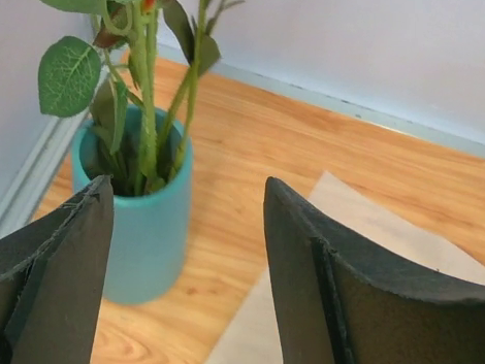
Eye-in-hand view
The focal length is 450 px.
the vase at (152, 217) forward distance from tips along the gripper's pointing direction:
49mm
